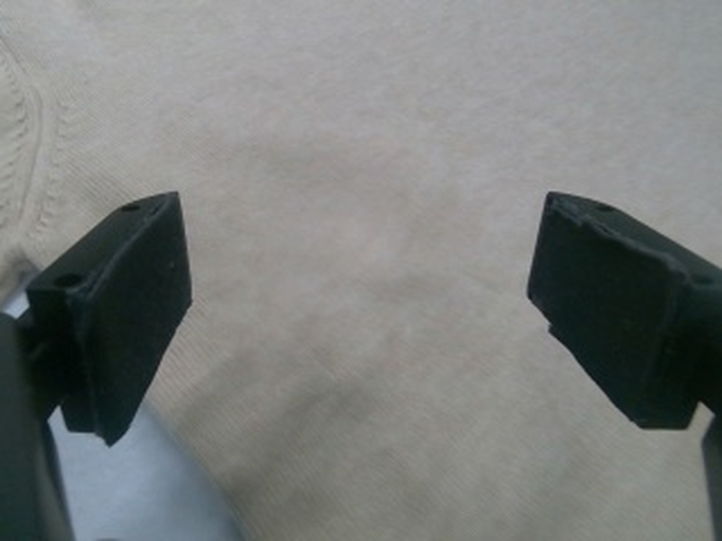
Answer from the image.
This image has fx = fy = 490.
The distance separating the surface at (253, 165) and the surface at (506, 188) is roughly 0.086 m.
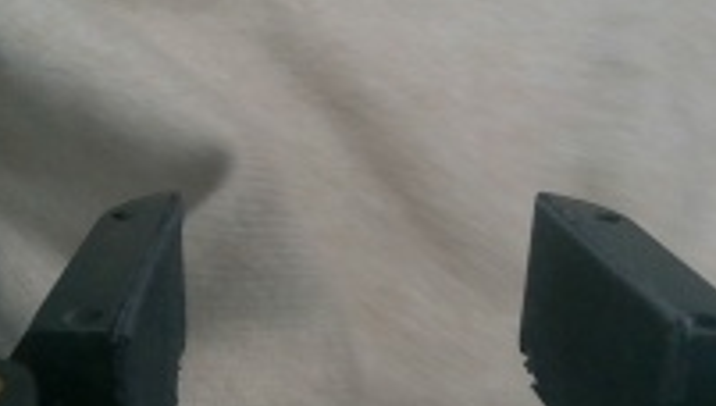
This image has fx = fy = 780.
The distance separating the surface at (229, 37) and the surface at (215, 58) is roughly 0.008 m.
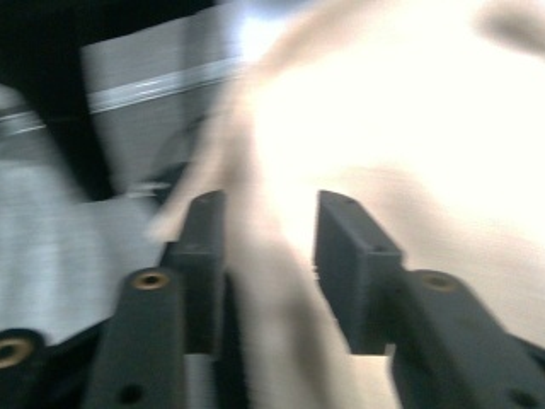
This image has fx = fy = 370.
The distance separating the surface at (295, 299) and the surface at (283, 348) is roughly 0.019 m.
